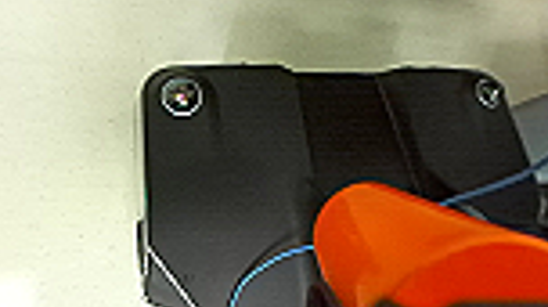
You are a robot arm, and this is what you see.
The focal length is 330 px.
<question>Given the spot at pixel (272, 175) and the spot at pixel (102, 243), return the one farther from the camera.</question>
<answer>That would be the spot at pixel (102, 243).</answer>
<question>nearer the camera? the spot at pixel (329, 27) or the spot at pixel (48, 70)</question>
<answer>I'd say the spot at pixel (48, 70).</answer>
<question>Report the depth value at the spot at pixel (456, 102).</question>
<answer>Its depth is about 57.6cm.</answer>
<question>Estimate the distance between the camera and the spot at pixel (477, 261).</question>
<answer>20.5cm, roughly.</answer>
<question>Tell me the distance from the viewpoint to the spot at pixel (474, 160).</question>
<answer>Roughly 55.0cm from the viewpoint.</answer>
